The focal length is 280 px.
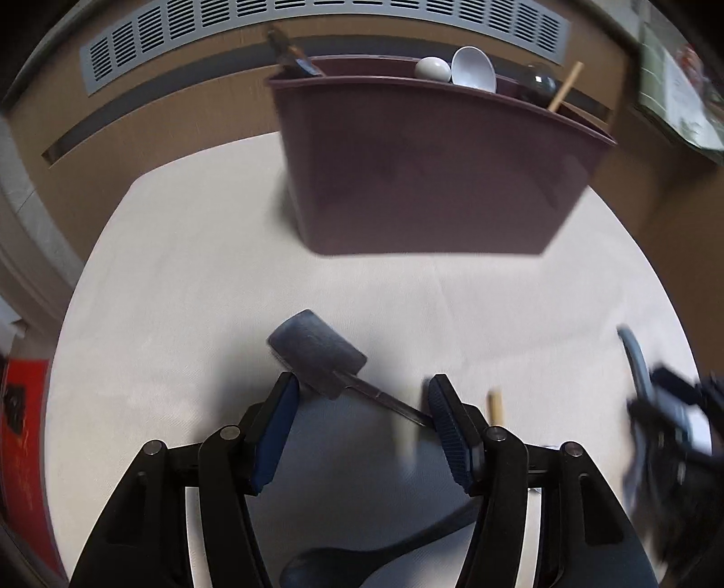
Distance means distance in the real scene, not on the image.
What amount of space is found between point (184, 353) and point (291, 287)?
0.235ft

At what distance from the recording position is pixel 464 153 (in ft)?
0.351

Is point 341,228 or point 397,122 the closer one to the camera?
point 397,122

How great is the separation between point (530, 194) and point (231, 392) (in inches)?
7.38

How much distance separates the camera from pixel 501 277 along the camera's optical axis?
161mm

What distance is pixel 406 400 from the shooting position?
0.120 metres

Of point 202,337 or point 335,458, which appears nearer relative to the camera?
point 335,458

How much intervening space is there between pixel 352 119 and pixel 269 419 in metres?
0.115

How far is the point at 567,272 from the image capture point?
16.6cm

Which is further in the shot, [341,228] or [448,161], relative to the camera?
[341,228]

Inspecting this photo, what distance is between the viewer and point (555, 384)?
122 millimetres

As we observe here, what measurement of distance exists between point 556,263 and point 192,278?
0.837 ft

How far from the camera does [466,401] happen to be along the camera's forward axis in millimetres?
120

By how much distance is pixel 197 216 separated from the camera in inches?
7.37

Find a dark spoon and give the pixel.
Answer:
(362, 556)

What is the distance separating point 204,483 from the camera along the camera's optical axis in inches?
2.01

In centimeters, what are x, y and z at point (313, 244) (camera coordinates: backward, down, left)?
(-16.0, -3.6, 2.9)

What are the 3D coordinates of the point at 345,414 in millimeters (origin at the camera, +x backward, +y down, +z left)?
(-116, 48, 8)
